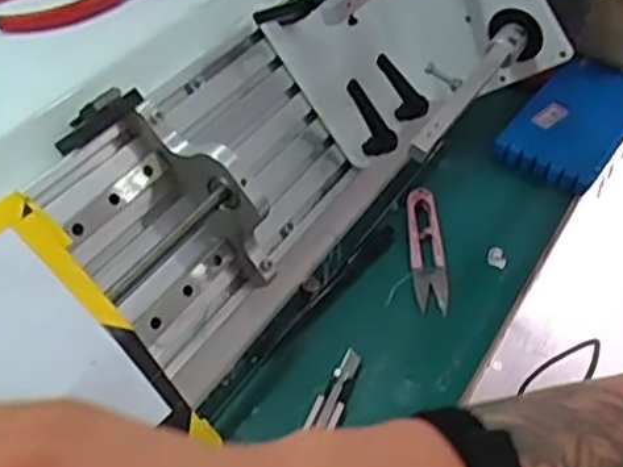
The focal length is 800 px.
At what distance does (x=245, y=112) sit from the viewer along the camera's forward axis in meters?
0.481

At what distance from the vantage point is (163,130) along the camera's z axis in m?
0.410

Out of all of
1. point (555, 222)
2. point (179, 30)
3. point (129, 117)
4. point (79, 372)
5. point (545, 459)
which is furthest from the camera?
point (555, 222)

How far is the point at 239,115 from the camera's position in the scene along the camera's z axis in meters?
0.475

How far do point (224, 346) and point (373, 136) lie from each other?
16.0 cm

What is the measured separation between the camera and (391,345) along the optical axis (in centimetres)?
47.8

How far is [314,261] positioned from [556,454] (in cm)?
23.3

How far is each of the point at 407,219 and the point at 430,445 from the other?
0.880 ft

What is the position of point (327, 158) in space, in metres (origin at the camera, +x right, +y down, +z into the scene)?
(0.010, -0.048, 0.511)

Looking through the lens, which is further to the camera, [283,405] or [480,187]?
[480,187]

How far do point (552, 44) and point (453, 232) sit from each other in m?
0.140

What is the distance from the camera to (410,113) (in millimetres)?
528

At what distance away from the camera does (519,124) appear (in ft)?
2.016

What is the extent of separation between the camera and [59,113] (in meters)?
0.414

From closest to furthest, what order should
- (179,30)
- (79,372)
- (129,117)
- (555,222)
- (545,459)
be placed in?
1. (545,459)
2. (79,372)
3. (129,117)
4. (179,30)
5. (555,222)

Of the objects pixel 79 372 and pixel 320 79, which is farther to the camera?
pixel 320 79

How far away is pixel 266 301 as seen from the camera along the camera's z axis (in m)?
0.492

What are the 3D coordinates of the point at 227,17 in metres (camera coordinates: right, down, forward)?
(-0.050, -0.129, 0.477)

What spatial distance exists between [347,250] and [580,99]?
0.854ft

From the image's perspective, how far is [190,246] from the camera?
433 millimetres

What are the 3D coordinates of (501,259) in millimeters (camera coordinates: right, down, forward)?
(128, 18, 530)

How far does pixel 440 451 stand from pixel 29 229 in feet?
0.650

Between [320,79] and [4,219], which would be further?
[320,79]
